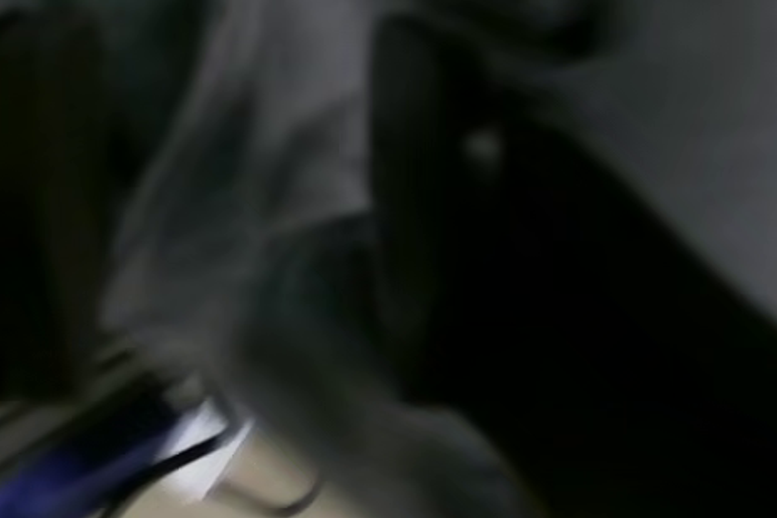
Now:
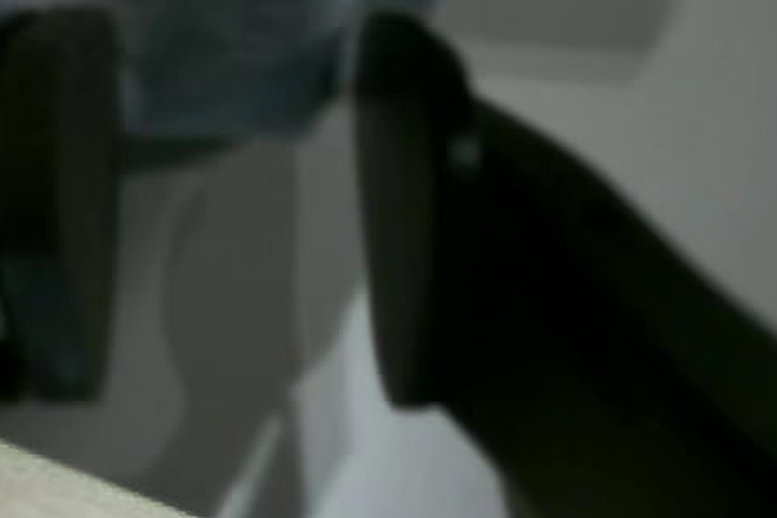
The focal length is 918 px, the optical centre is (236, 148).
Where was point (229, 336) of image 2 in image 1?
out of view
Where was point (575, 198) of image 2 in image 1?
on the gripper
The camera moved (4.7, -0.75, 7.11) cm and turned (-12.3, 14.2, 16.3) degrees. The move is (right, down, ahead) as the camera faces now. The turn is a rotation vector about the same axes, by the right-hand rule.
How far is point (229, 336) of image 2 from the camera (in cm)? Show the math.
Same point in image 1: out of view, so can't triangulate
Estimated depth ≈ 14.7 cm
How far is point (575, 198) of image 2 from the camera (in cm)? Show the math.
Same point in image 1: it moves with the camera, so can't triangulate
Estimated depth ≈ 7.8 cm
